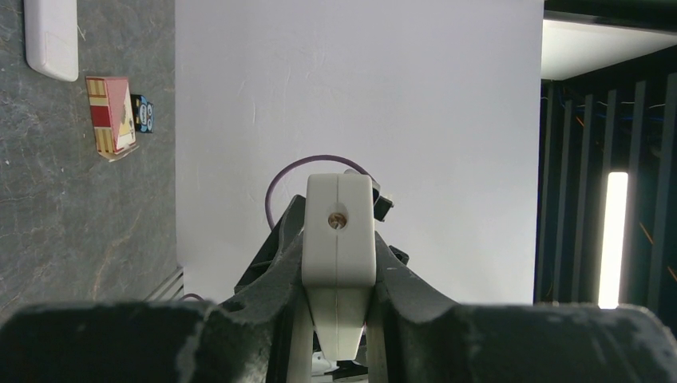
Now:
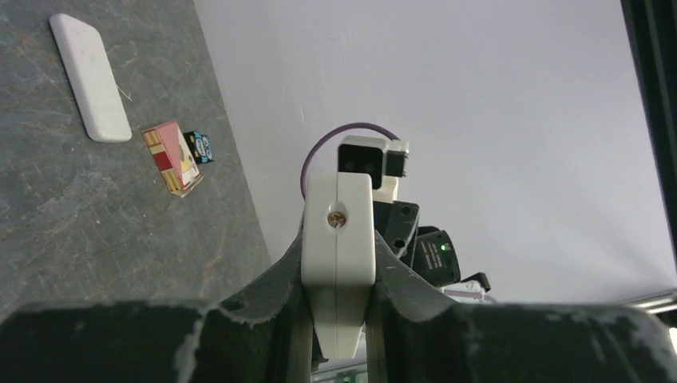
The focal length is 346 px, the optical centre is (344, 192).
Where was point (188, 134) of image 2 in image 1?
[134, 96]
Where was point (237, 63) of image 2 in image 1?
[202, 42]
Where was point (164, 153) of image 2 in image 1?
[106, 109]
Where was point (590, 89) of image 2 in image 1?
[505, 174]
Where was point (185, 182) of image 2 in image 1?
[119, 146]
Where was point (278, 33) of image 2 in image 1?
[254, 28]
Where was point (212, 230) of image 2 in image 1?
[128, 206]
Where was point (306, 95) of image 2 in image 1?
[264, 98]
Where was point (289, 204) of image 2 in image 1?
[213, 200]
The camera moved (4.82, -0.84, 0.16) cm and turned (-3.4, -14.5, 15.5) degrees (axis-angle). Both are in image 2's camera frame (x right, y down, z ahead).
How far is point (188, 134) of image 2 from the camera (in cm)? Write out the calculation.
In image 1: (134, 96)
Lens distortion: small
Corrected for the turn = (134, 96) rotated by (3.4, 14.5, -15.5) degrees = (219, 129)
Parallax in x = 219 - 188 = 31 px
Pixels from centre = 219 - 344 = -125 px
Depth = (focal length · move right - pixels from centre · move ahead) / parallax = (346 · 4.82 - (-125) · 0.16) / 31 = (1667.72 - (-20)) / 31 = 1687.72 / 31 = 54.4 cm
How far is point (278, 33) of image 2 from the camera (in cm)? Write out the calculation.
In image 1: (254, 28)
Lens distortion: small
Corrected for the turn = (254, 28) rotated by (3.4, 14.5, -15.5) degrees = (299, 29)
Parallax in x = 299 - 278 = 21 px
Pixels from centre = 299 - 344 = -45 px
Depth = (focal length · move right - pixels from centre · move ahead) / parallax = (346 · 4.82 - (-45) · 0.16) / 21 = (1667.72 - (-7.2)) / 21 = 1674.92 / 21 = 79.8 cm
